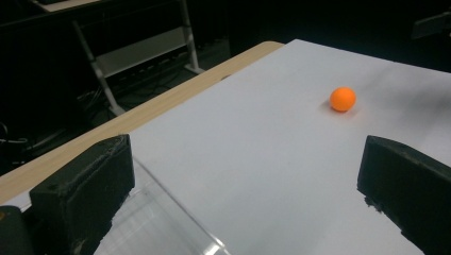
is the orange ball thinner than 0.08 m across Yes
